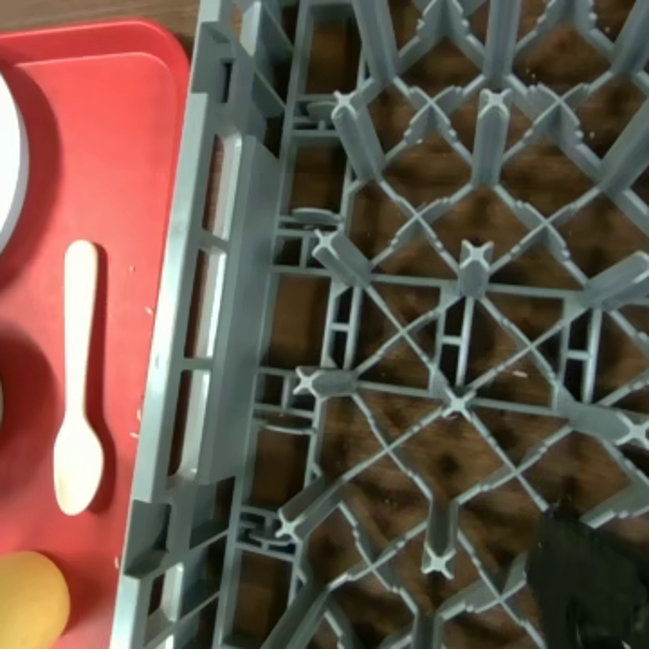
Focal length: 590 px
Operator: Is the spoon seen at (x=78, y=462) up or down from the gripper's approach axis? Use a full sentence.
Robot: In the end effector's frame, pointing straight at the spoon seen at (x=78, y=462) requires the gripper to move down.
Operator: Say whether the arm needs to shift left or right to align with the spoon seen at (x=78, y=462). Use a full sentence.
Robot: With respect to the fingers, the spoon seen at (x=78, y=462) is located on the left.
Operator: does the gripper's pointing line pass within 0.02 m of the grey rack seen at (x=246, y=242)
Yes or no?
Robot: yes
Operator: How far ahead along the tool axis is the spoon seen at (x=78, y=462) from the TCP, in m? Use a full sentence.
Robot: Projected onto the approach axis, the distance from the fingertips to the spoon seen at (x=78, y=462) comes to 0.202 m.
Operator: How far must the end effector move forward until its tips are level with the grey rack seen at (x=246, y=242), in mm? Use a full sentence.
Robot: Only counting the approach direction, the grey rack seen at (x=246, y=242) is forward of the fingertip plane by 193 mm.
